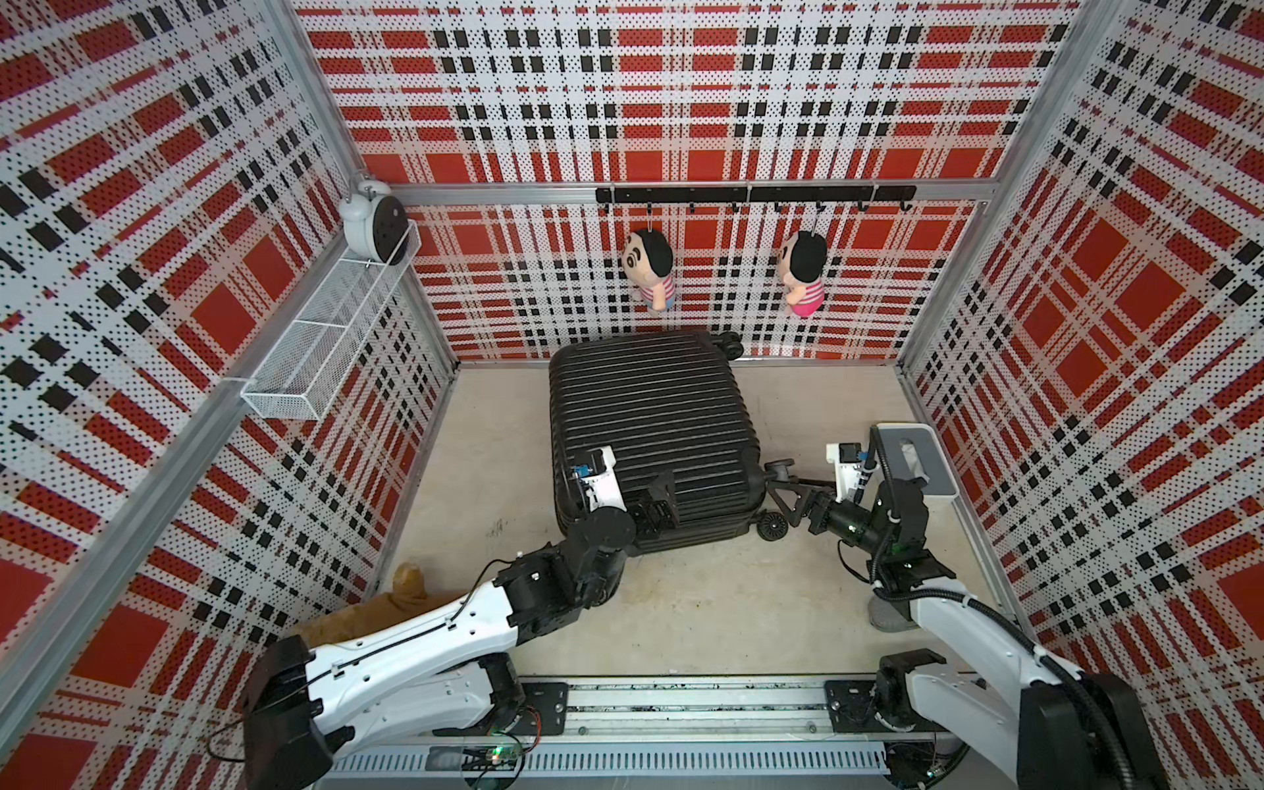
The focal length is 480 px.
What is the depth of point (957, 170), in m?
0.91
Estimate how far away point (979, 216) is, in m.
0.95
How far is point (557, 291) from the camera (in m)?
1.13
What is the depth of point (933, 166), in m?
0.90
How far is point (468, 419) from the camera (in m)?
1.14
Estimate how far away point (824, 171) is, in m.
0.91
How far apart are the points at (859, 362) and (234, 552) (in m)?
1.31
